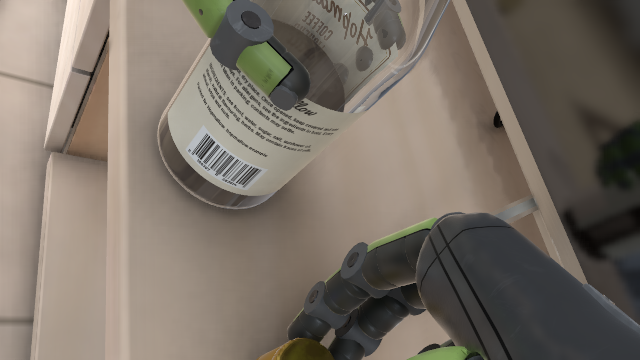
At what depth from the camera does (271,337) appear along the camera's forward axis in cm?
22.2

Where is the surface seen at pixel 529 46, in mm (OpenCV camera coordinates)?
(150, -95, 336)

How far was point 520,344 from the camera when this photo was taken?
0.276ft

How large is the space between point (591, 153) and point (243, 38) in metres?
0.237

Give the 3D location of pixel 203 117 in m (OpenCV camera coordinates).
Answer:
(-0.049, -0.026, 0.197)

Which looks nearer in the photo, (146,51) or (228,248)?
(228,248)

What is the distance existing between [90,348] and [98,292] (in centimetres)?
5.5

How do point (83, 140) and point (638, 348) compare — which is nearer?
point (638, 348)

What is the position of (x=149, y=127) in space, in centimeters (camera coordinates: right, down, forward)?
(-8.6, -2.7, 23.8)

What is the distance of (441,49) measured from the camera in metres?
0.497

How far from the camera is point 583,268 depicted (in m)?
0.280

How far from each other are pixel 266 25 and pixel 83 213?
438 mm

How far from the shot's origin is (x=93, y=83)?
1.484ft

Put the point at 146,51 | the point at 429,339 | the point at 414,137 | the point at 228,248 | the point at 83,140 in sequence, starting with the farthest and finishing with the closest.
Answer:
the point at 83,140, the point at 414,137, the point at 429,339, the point at 146,51, the point at 228,248

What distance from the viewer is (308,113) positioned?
0.583ft

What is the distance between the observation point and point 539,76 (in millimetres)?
325

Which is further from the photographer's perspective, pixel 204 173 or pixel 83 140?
pixel 83 140

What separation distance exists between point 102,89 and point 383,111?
275 millimetres

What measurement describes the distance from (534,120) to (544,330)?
0.270 metres

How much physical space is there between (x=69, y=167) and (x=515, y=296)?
0.540 metres

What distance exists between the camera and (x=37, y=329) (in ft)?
1.438

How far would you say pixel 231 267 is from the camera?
0.745 ft

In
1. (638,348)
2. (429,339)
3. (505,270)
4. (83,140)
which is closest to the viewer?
(638,348)
